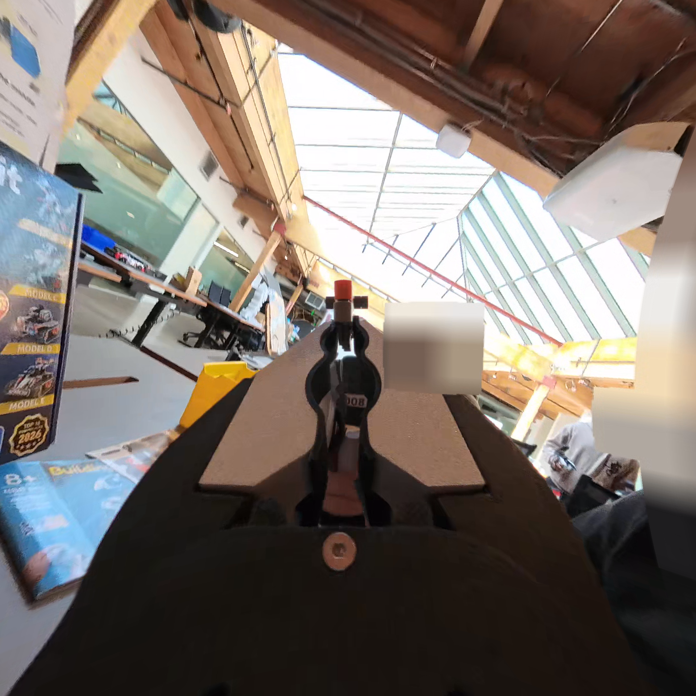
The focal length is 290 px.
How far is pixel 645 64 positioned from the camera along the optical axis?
1.828 m

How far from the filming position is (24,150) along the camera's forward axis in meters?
0.271

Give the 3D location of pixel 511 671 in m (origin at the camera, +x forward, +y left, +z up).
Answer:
(0.038, -0.021, -0.042)

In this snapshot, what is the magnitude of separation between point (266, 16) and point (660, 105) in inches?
108.34

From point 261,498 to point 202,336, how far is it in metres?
4.764

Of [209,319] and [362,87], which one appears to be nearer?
[362,87]

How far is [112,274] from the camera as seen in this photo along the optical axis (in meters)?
1.879

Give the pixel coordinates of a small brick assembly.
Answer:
(342, 301)

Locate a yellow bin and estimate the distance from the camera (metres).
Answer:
(214, 388), 0.452 metres

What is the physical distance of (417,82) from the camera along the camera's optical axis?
2.168 meters

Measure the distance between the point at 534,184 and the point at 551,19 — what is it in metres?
0.939

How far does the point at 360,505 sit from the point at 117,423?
33.8 centimetres

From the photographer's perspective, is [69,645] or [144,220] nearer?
[69,645]

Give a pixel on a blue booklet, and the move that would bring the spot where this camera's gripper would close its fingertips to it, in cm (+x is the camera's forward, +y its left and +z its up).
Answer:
(49, 527), offset (5.5, 21.2, -14.2)

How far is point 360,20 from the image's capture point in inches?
82.66

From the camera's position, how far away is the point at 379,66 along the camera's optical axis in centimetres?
216.0

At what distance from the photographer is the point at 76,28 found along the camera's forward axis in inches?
82.66

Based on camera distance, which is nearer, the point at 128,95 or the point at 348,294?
the point at 348,294

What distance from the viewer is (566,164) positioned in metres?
2.162

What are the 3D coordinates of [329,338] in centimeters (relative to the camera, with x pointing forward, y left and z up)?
(11.9, 0.7, 0.4)
